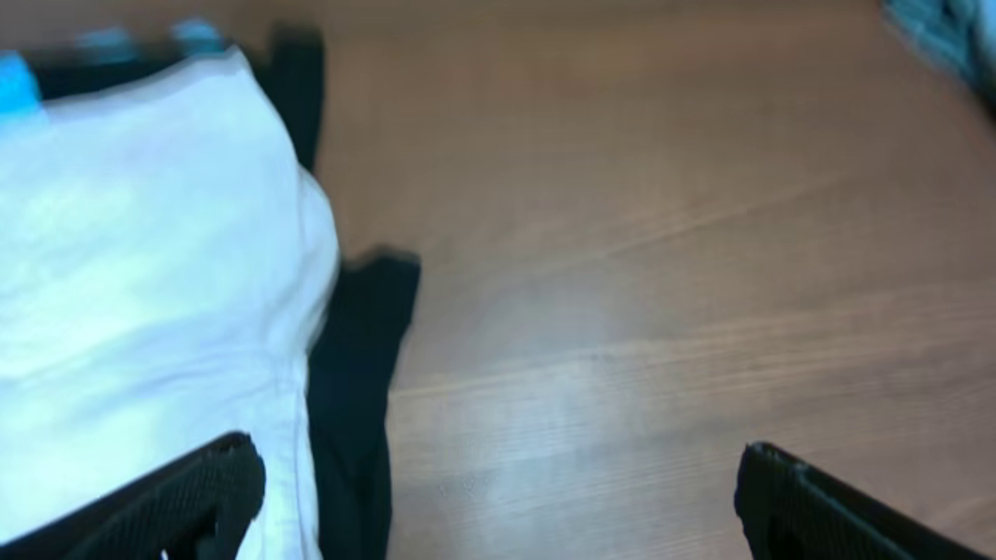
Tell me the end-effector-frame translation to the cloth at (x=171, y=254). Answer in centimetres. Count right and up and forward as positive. -22.9, -6.6, 25.2
